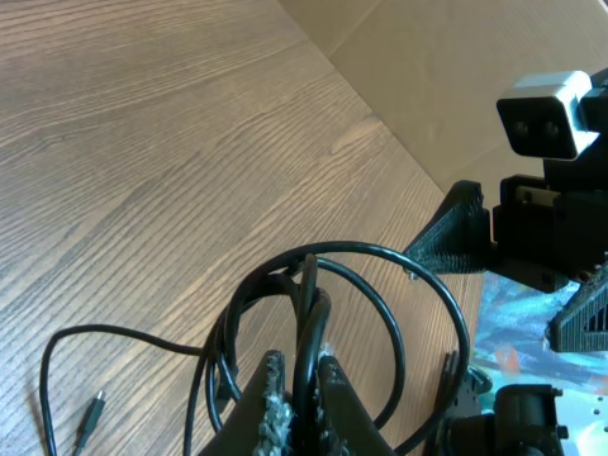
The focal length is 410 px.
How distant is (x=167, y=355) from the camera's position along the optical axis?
1.284ft

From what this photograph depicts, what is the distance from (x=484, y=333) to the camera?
1130 mm

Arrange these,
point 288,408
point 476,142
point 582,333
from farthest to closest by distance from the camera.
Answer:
point 476,142, point 582,333, point 288,408

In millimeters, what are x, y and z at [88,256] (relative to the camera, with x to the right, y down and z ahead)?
(-203, 27, 388)

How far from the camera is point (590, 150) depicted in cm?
22.4

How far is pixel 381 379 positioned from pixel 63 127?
1.597 feet

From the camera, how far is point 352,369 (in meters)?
0.527

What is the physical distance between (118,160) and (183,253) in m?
0.127

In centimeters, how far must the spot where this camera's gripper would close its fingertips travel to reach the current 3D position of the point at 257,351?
37.7

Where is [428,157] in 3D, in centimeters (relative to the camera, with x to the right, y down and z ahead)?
(28.2, -15.9, 92.8)

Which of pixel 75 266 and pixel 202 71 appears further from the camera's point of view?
pixel 202 71

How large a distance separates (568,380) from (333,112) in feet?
3.110

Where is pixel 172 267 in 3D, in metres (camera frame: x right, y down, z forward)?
(-0.139, 0.042, 0.438)

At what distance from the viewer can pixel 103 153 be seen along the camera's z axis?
0.450 metres

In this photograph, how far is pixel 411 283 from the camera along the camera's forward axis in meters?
0.698

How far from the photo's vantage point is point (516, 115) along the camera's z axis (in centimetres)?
23.1

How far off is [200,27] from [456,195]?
1.858 ft

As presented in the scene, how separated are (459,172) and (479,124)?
0.380 feet

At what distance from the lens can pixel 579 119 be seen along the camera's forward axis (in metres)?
0.210

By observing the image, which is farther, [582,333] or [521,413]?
[521,413]

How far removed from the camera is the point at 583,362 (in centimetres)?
103.3

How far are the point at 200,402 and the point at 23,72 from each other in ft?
1.271

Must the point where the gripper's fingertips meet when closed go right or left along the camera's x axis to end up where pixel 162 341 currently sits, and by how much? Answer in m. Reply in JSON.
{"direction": "left", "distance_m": 0.135}

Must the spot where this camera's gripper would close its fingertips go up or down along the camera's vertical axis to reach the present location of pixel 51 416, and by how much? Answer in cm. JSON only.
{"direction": "down", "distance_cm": 11.0}

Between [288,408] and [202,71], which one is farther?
[202,71]

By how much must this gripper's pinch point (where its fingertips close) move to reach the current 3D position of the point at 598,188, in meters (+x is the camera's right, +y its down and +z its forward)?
(0.170, -0.057, 0.138)

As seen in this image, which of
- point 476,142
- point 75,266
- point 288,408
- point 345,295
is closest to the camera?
point 288,408
